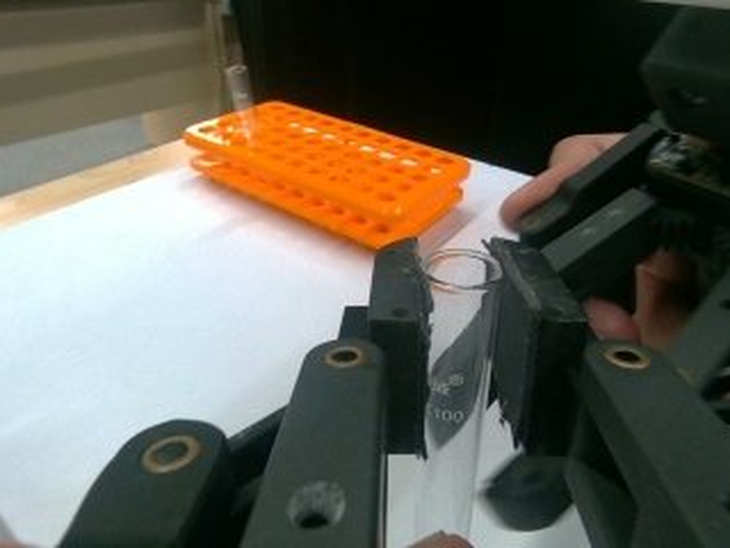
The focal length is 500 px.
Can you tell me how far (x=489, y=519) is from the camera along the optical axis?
0.715 feet

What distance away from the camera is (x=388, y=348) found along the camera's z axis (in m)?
0.081

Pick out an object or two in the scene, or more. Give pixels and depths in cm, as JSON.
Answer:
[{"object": "orange rack", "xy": [334, 172], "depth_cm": 40.1}]

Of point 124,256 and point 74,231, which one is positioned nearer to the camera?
point 124,256

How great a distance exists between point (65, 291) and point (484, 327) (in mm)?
338

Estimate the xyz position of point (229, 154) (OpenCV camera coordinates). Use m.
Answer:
(-0.116, -0.104, 0.435)

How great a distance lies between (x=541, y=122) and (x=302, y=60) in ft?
2.438

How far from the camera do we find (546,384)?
0.079 m

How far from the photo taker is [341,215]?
0.400m

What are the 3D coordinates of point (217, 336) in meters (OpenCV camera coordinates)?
(-0.091, 0.039, 0.314)

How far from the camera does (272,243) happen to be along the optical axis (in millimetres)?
402

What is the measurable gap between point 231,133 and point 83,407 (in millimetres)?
277

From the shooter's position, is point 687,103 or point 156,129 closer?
point 687,103

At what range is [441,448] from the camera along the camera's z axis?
98mm

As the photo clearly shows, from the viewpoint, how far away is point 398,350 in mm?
81

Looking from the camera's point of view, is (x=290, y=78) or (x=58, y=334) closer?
(x=58, y=334)

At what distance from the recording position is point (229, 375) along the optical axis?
287 mm

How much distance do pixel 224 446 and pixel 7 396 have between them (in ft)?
0.900
